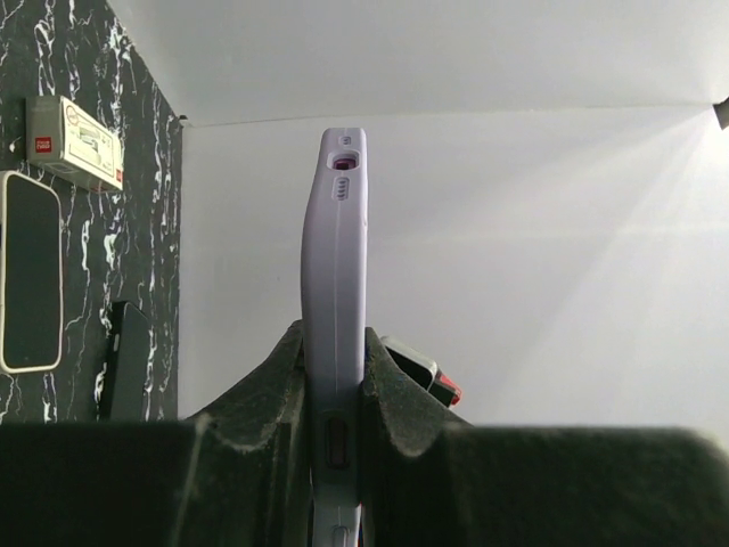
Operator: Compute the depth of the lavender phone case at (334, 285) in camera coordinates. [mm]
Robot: 97
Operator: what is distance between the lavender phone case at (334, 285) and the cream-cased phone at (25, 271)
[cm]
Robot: 36.8
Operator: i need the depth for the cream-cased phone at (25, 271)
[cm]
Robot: 36.3
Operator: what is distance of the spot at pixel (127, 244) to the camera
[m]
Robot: 0.576
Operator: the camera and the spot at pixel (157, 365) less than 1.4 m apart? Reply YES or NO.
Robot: YES
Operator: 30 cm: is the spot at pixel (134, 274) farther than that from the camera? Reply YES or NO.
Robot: YES
